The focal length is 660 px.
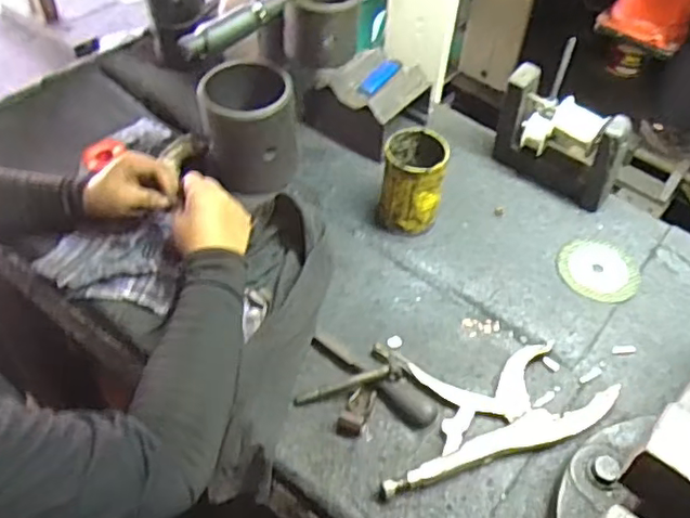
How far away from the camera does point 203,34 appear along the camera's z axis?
0.692 m

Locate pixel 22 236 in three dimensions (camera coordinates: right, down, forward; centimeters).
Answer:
(-39.0, -2.7, 82.9)

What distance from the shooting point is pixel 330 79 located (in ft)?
2.960

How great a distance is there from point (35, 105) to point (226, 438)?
596 millimetres

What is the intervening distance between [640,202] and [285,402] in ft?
2.408

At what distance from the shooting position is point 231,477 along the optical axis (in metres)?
0.654

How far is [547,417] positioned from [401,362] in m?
0.159

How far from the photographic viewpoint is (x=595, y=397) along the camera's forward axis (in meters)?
0.691

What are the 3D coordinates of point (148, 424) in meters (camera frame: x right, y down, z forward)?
(-0.171, 0.145, 0.592)

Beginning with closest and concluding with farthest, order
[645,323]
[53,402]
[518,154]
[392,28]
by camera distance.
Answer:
[645,323], [518,154], [392,28], [53,402]

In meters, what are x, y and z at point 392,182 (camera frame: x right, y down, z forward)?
(0.057, -0.090, 0.782)

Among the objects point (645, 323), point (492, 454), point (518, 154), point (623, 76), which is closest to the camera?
point (492, 454)

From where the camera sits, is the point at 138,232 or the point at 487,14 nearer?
the point at 138,232

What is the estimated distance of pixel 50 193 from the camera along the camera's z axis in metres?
0.771

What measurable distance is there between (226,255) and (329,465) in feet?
0.790

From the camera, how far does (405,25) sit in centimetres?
108.9

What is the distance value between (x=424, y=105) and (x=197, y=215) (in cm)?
40.9

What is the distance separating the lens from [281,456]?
642mm

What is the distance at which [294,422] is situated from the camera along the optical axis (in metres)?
0.673

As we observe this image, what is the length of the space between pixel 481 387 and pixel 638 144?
0.640m

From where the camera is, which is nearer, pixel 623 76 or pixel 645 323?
pixel 645 323

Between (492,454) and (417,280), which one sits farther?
(417,280)

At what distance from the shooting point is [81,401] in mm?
1262
